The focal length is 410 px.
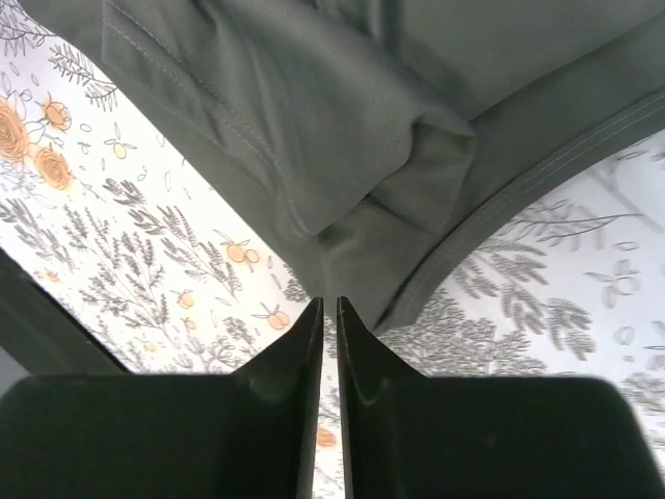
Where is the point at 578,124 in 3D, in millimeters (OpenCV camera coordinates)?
(88, -47, 145)

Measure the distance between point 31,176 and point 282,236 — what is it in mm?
196

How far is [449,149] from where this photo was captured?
0.15 m

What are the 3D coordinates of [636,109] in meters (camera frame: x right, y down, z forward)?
(0.101, -0.048, 0.135)

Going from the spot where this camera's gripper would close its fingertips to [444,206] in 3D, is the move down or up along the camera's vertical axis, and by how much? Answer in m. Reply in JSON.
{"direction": "up", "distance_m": 0.038}

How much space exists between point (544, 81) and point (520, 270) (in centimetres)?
7.7

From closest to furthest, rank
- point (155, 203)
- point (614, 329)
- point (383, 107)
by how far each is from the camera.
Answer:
point (383, 107)
point (614, 329)
point (155, 203)

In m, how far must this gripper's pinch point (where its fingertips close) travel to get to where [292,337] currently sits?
0.05

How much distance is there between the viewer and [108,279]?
28.9cm

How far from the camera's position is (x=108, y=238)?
10.61 inches

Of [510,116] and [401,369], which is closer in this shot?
[401,369]

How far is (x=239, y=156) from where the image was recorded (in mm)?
202

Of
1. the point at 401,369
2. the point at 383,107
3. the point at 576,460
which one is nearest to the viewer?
the point at 576,460

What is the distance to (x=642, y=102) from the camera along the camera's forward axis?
0.13 meters

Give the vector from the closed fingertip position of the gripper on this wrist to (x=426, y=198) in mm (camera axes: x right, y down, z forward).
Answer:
(38, -41, 11)

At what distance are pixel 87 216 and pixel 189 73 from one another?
14.7cm

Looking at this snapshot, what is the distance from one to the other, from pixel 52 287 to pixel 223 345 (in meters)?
0.16

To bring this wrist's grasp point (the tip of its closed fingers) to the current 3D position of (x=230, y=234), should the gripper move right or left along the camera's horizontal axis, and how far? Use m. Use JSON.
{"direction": "left", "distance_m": 0.056}

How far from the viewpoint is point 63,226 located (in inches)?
11.11

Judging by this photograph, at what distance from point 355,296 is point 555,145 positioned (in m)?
0.10

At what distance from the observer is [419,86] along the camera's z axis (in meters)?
0.14

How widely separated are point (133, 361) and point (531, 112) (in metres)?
0.32

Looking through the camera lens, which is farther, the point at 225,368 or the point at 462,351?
the point at 225,368

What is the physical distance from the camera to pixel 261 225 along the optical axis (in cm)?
21.3

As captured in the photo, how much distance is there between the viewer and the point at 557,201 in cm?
16.0

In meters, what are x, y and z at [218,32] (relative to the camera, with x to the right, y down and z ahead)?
(-0.048, -0.092, 0.169)
